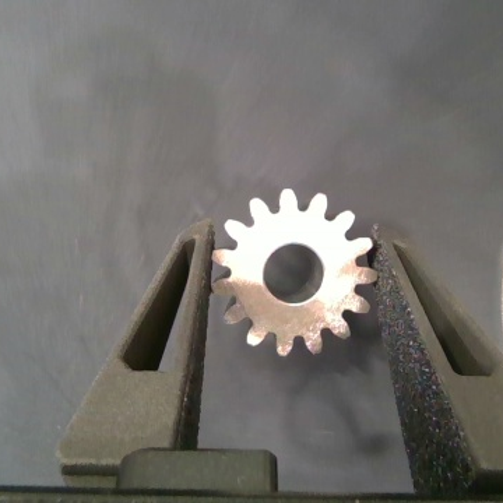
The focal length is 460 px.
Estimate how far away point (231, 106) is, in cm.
17.3
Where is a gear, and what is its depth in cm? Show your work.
Location: (291, 319)
Endpoints: (286, 189), (299, 335)
Size in the image = √((299 - 286)² + (335 - 189)²) = 147 px
True size ≈ 3.9 cm
Depth = focal length × true size / size in the image = 460 × 3.9 / 147 = 12.2 cm
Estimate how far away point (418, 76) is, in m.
0.17
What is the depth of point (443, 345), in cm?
9.2
